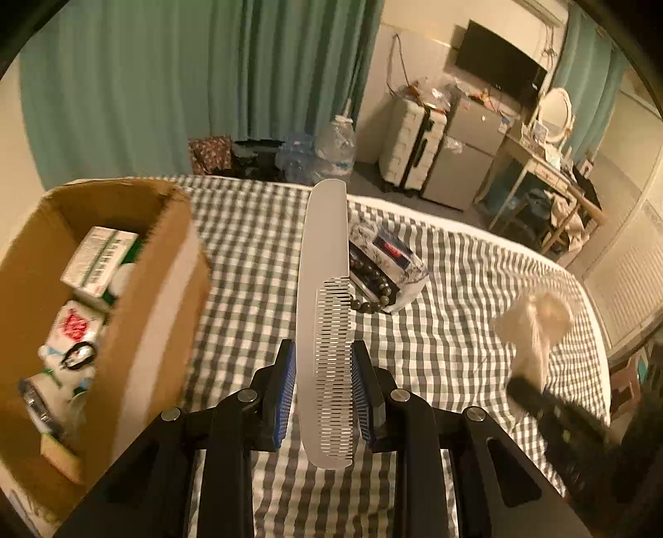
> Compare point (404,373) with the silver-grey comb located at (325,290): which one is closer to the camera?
The silver-grey comb located at (325,290), it seems.
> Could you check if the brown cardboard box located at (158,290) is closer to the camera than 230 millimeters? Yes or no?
yes
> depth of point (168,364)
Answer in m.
Somewhere near 0.152 meters.
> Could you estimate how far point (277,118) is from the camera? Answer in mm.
I'd say 1581 millimeters.
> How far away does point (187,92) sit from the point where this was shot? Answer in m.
The camera is 0.892 meters from point (187,92).
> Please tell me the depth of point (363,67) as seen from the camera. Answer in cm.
I'd estimate 119.6 centimeters.
